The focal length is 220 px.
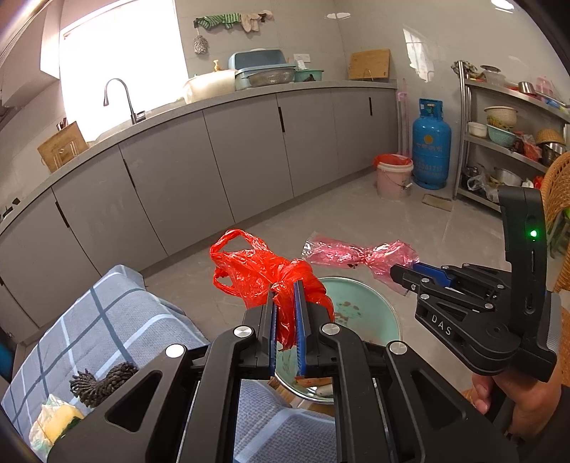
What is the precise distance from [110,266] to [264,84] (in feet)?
4.307

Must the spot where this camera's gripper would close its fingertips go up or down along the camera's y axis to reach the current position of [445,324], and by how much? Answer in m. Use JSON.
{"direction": "down", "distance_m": 0.020}

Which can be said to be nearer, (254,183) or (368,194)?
(254,183)

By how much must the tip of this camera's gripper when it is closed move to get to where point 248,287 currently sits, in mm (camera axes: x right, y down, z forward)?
(-22, 1, 14)

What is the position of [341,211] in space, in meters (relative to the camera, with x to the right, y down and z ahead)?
(0.363, -0.135, 1.307)

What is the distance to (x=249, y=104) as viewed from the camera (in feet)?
3.167

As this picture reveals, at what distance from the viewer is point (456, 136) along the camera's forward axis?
1.179 m

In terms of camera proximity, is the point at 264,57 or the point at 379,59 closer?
the point at 264,57

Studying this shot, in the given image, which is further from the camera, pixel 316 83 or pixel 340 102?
pixel 340 102

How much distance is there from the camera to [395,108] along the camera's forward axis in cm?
152.6

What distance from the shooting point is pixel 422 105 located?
1154 millimetres

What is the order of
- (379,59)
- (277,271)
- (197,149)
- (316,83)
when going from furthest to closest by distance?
1. (379,59)
2. (316,83)
3. (197,149)
4. (277,271)

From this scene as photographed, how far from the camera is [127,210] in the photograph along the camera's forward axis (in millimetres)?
867

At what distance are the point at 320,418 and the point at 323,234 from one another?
40.48 inches

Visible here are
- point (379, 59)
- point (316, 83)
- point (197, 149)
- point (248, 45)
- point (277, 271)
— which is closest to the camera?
point (277, 271)

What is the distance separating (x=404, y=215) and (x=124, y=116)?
1.885 metres

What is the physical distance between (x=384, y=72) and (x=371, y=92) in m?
0.364

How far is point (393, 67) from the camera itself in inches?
51.58

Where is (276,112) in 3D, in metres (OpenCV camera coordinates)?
(-0.030, -0.654, 1.059)

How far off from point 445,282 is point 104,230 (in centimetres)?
122.6

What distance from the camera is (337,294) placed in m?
0.402

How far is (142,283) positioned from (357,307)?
0.489m

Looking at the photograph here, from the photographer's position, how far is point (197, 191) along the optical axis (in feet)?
3.394

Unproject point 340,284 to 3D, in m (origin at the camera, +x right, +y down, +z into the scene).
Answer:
(0.105, 0.091, 0.380)

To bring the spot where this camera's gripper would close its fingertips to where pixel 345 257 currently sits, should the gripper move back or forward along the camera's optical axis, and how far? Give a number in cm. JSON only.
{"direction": "forward", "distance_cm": 9.2}

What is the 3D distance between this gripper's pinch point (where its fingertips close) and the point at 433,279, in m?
0.125

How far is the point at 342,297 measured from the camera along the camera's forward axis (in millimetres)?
401
